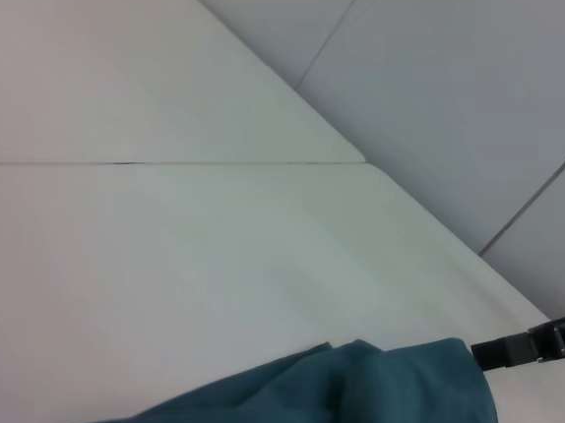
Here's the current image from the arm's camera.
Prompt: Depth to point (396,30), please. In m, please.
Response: 0.881m

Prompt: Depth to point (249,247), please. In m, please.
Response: 0.491m

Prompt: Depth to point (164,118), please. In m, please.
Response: 0.597m

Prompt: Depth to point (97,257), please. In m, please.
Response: 0.377m

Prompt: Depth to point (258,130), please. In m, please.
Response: 0.719m

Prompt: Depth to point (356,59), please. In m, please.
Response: 0.919m

